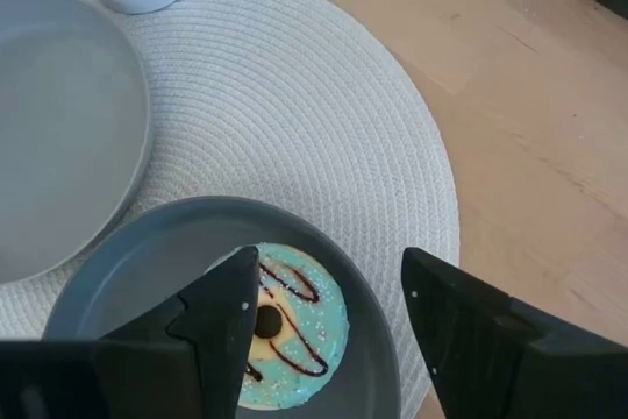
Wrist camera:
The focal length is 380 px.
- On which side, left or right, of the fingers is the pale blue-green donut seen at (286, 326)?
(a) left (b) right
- (a) left
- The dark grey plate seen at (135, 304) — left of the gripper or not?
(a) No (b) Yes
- (b) Yes
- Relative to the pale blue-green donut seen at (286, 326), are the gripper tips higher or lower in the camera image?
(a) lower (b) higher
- (b) higher
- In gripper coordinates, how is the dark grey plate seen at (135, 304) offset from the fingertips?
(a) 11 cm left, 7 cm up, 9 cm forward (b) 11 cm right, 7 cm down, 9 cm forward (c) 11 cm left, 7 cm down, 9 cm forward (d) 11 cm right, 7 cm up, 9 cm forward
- (c) 11 cm left, 7 cm down, 9 cm forward
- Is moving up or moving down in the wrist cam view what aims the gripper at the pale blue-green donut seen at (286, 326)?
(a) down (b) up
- (a) down
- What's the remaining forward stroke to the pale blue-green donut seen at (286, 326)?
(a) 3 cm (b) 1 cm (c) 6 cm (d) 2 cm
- (c) 6 cm
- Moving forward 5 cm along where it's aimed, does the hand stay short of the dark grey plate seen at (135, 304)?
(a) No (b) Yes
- (b) Yes
